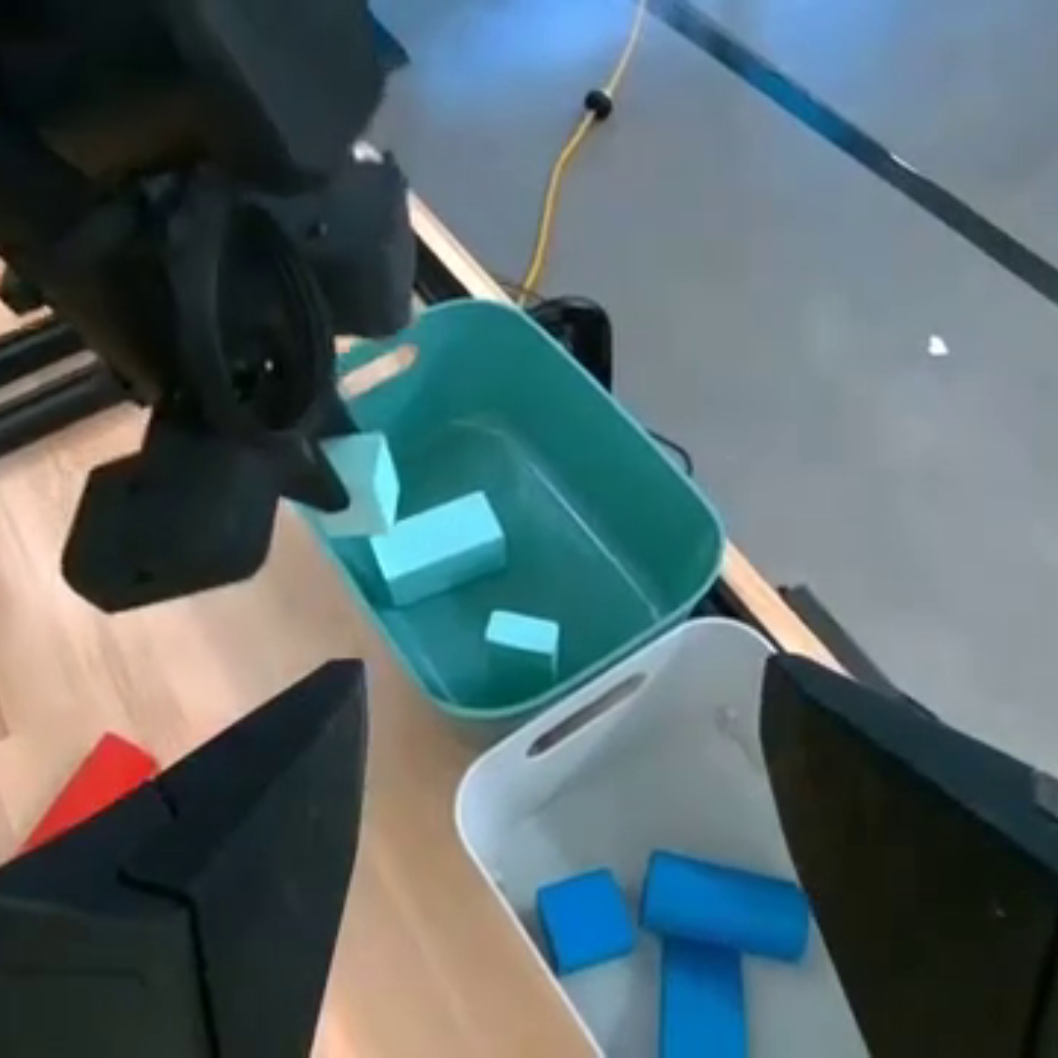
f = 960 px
### I'm curious how long the light teal block at x=445, y=545 is.
A. 0.061 meters
B. 0.040 meters
A

### Would a 0.016 meters slot accommodate the light teal block at x=445, y=545 widthwise?
A. Yes
B. No
B

### Which of these is closer to the viewer: the blue block at x=718, y=906 or the light teal block at x=445, y=545?
A. the blue block
B. the light teal block
A

